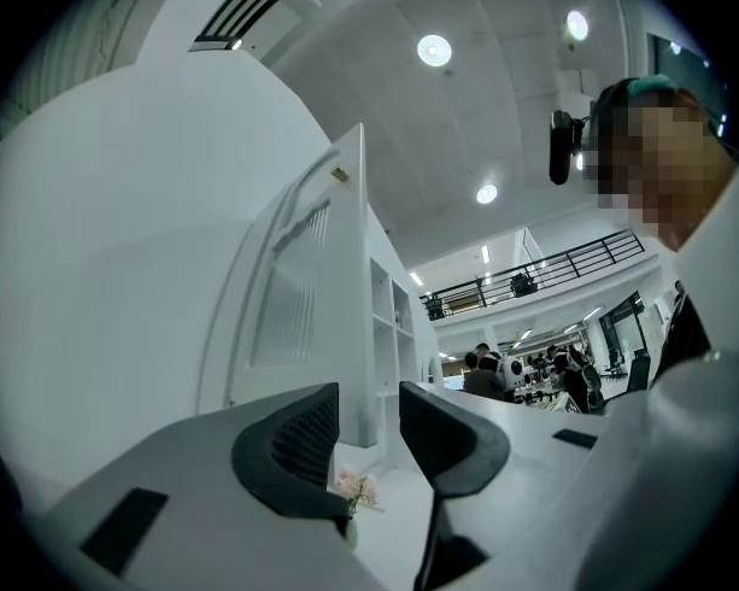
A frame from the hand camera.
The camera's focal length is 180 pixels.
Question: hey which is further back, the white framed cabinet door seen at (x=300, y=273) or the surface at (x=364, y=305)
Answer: white framed cabinet door seen at (x=300, y=273)

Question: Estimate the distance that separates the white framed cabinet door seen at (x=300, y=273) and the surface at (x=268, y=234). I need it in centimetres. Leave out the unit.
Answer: 27.0

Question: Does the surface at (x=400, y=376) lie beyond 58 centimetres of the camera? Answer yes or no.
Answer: Yes

